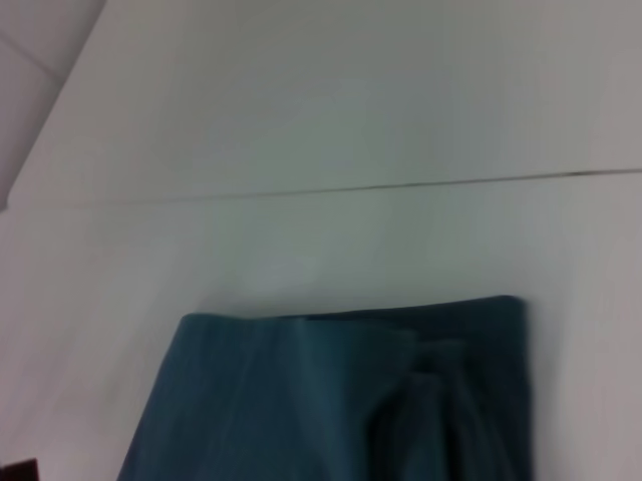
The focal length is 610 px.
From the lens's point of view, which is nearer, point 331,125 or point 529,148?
point 529,148

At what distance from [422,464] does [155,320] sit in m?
0.283

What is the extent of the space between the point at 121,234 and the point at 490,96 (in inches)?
14.47

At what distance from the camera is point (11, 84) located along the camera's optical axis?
0.809 m

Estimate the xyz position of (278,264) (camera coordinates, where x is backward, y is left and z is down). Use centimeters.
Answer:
(-46.1, 3.7, 1.6)

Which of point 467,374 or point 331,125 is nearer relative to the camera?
point 467,374

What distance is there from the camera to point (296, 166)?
1.654 feet

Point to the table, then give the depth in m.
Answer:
(351, 90), 0.513 m

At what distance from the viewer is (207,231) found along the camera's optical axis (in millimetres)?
526

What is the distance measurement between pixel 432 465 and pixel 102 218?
453 mm

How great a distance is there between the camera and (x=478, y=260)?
37.2cm

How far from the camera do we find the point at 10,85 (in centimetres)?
80.8

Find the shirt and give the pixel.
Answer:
[301,400]

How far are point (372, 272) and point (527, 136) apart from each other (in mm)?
134

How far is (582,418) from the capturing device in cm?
30.0

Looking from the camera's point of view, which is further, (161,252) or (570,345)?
(161,252)

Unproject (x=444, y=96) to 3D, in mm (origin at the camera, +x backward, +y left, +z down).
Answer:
(-453, -87, -108)

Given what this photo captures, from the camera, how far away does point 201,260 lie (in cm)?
51.2

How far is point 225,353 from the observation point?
15.66 inches
